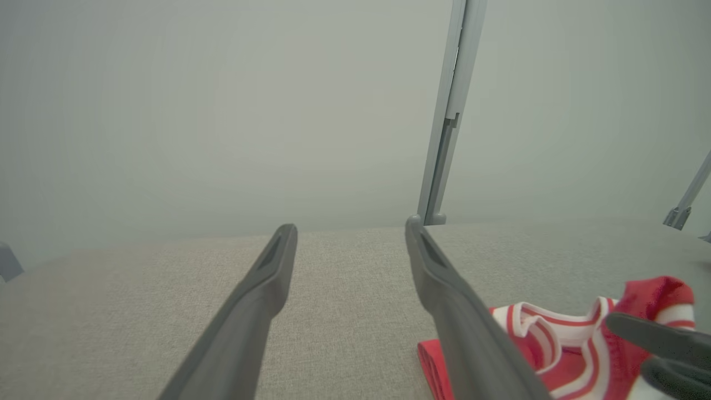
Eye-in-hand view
[request] Check if point column 159, row 385 is closer to camera than point column 185, row 60.
[reply] yep
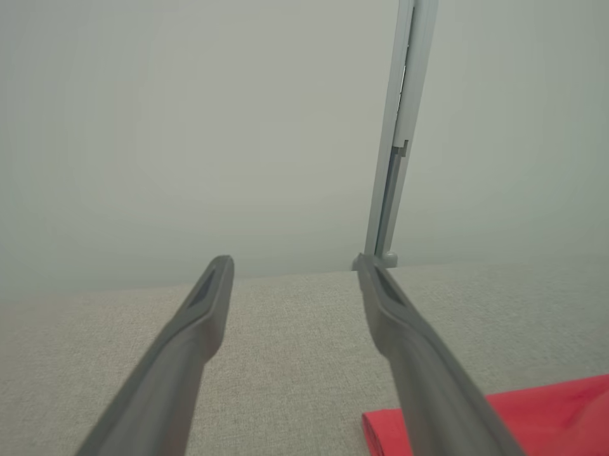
[request] Check if point column 286, row 314 is closer to camera than point column 517, row 182.
[reply] yep
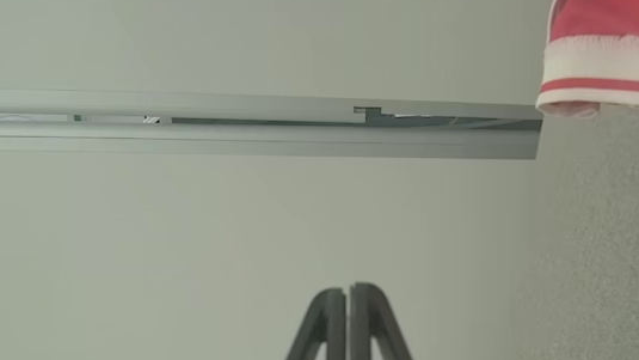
[request] Check if point column 386, row 7 is closer to camera than point column 163, row 324.
[reply] yep
